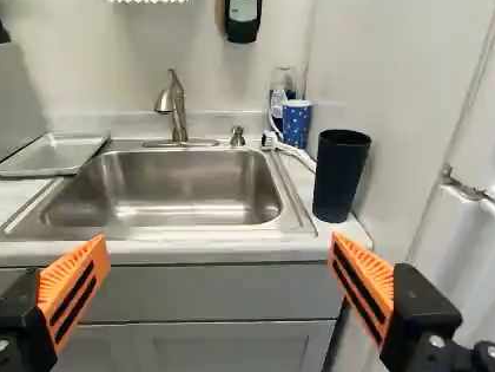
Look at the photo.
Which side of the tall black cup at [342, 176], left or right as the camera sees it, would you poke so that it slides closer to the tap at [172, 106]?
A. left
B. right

B

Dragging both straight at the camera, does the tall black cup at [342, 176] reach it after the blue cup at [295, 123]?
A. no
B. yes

A

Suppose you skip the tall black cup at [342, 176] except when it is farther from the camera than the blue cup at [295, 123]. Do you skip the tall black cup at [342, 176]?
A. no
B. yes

B

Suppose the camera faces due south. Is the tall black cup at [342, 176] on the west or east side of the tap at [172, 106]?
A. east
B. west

B

